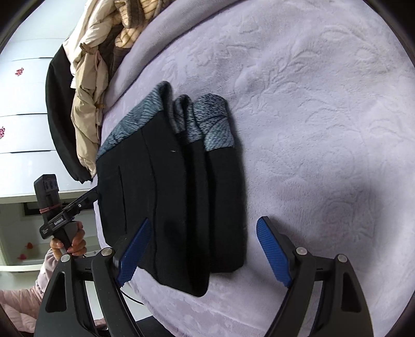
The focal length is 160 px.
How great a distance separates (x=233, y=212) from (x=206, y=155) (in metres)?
0.05

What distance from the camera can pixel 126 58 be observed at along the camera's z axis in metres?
0.26

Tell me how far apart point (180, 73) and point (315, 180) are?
0.18m

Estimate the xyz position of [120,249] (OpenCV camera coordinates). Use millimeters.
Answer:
(-47, 40, 74)

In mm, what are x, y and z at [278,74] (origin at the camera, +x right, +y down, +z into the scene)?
(61, -85, 102)

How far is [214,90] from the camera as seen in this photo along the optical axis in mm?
145

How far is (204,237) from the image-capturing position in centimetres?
12.2

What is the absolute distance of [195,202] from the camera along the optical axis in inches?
4.94

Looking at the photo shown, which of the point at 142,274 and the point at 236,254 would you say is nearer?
the point at 236,254

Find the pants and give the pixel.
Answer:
(176, 196)

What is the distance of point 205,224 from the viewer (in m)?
0.12

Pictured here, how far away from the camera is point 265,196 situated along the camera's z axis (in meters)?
0.12

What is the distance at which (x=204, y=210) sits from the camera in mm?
123

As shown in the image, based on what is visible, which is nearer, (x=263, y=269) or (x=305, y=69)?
(x=305, y=69)

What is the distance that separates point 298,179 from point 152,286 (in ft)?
1.00

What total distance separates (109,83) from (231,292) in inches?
21.05

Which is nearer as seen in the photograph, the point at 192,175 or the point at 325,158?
the point at 325,158

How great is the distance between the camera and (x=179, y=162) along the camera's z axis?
127mm
